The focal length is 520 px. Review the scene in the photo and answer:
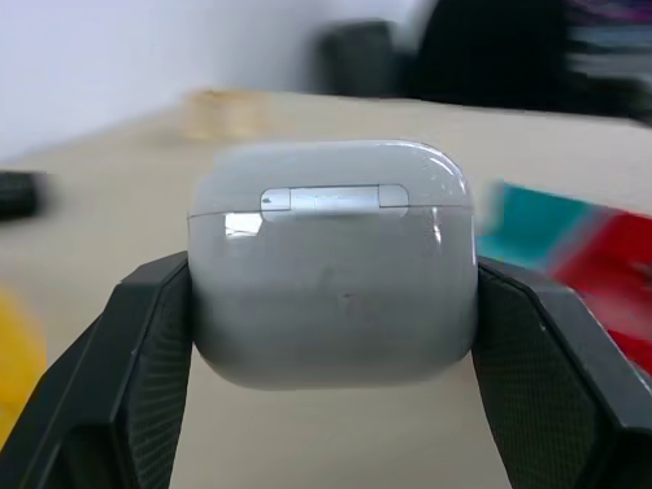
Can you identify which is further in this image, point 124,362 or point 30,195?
point 30,195

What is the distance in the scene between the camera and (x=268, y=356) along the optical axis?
0.284 feet

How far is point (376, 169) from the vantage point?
0.087 meters

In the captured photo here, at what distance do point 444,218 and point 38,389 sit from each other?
65 mm

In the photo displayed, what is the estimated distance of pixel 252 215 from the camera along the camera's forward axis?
8.5cm

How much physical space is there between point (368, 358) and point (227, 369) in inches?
0.94

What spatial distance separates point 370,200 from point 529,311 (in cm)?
2.9

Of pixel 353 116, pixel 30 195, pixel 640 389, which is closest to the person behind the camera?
pixel 640 389

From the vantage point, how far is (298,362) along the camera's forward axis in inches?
3.42

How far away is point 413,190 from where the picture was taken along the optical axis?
86 millimetres

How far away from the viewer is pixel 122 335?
6.7cm

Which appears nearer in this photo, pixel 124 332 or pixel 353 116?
pixel 124 332

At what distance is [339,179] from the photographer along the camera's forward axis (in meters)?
0.086

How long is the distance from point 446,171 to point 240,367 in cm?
4.8

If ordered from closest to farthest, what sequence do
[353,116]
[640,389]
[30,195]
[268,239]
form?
1. [640,389]
2. [268,239]
3. [30,195]
4. [353,116]

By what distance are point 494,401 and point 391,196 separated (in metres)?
0.037

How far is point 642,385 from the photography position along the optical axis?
63mm

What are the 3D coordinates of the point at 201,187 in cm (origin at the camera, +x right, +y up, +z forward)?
(-2.1, 1.0, 8.6)

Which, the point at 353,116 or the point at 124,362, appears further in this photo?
the point at 353,116

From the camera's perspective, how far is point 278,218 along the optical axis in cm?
8.5

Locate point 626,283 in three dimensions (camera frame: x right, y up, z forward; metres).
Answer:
(0.192, -0.025, 0.339)

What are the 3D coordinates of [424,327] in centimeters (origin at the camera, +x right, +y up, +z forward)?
(1.6, -1.4, 8.7)
